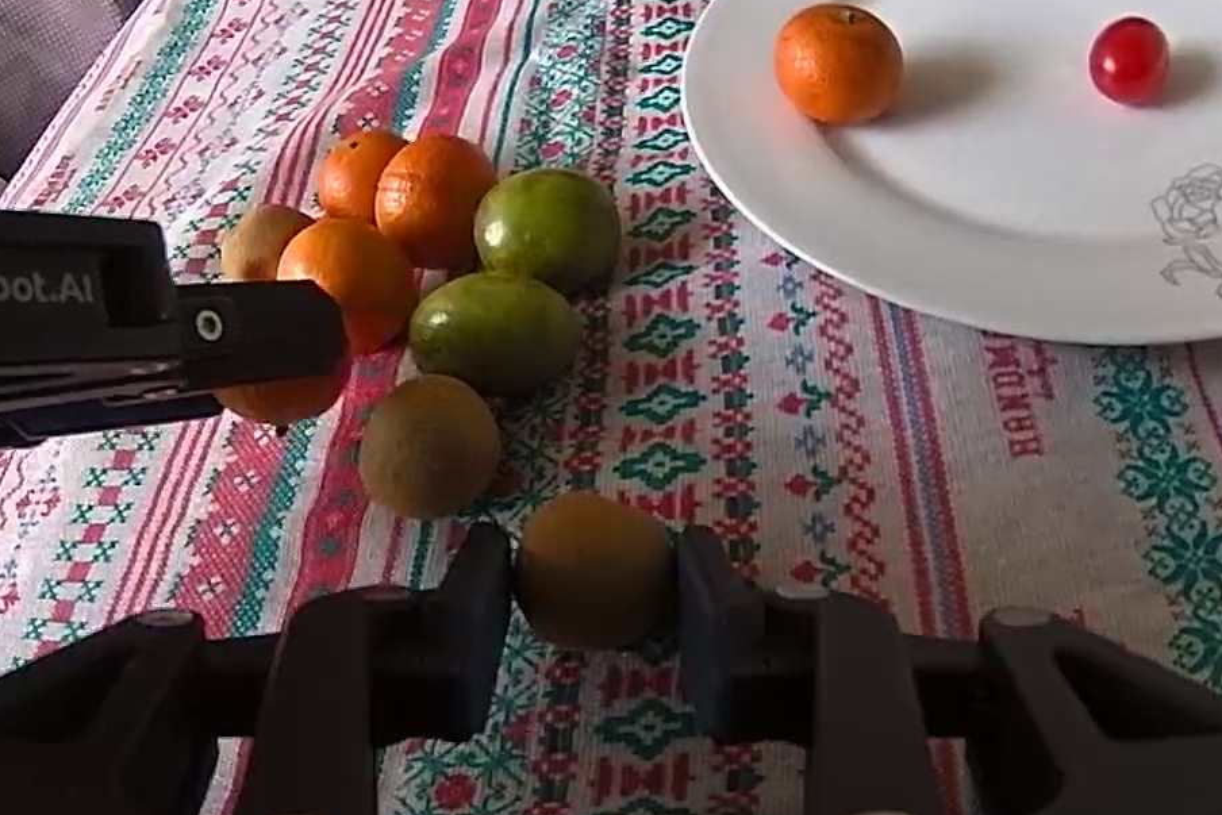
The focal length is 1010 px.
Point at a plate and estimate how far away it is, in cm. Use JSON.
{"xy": [1009, 199], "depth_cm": 20.7}
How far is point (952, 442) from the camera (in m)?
0.172
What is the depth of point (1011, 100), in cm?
23.0
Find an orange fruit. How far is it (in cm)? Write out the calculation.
Pixel: (837, 58)
Edges: (773, 63), (902, 63)
Apparent span = 902 - 773 = 129 px
True span ≈ 3.1 cm
Distance = focal length · true span / apparent span = 1010 · 3.1 / 129 = 24.3 cm
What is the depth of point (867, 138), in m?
0.233
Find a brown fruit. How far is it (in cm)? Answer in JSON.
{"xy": [250, 248], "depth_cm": 24.8}
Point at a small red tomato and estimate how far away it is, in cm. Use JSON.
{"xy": [1129, 58], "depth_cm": 21.0}
